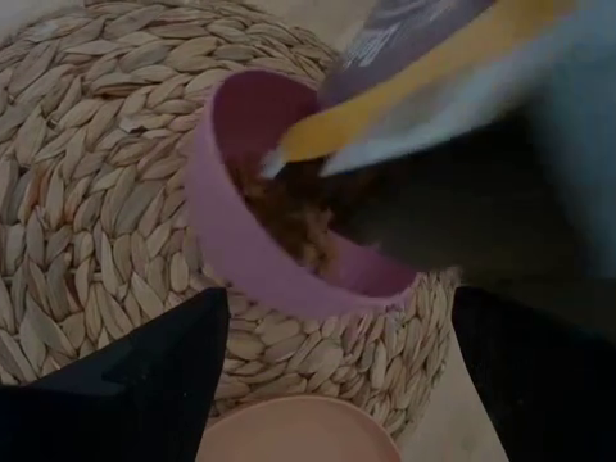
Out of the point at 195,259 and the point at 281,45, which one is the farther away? point at 281,45
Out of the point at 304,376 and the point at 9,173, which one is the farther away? point at 304,376
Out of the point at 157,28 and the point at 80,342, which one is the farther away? point at 157,28
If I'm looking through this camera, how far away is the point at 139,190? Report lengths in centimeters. 26.0
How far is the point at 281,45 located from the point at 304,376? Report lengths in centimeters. 24.9
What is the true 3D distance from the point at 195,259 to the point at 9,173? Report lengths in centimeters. 11.3
